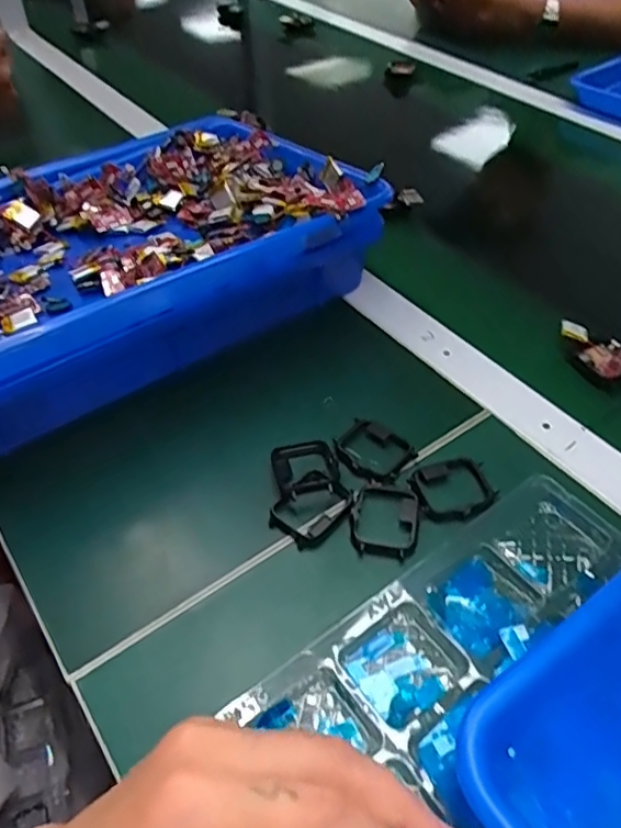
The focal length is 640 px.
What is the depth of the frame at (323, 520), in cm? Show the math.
Edge pixels: (332, 483), (287, 536)
True span ≈ 4.0 cm
Span in the image = √((332 − 287)² + (536 − 483)²) = 70 px
Depth = focal length × true span ÷ span in the image = 640 × 4.0 ÷ 70 = 36.6 cm
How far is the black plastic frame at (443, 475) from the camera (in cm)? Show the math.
Edge pixels: (411, 489), (495, 490)
True span ≈ 4.9 cm
Span in the image = √((495 − 411)² + (490 − 489)²) = 84 px
Depth = focal length × true span ÷ span in the image = 640 × 4.9 ÷ 84 = 37.3 cm
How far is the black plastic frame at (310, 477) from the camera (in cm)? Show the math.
Edge pixels: (273, 476), (339, 465)
True span ≈ 4.0 cm
Span in the image = √((339 − 273)² + (476 − 465)²) = 67 px
Depth = focal length × true span ÷ span in the image = 640 × 4.0 ÷ 67 = 38.2 cm
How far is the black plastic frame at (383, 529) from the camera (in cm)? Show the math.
Edge pixels: (387, 484), (387, 557)
True span ≈ 4.1 cm
Span in the image = 557 − 484 = 73 px
Depth = focal length × true span ÷ span in the image = 640 × 4.1 ÷ 73 = 35.9 cm
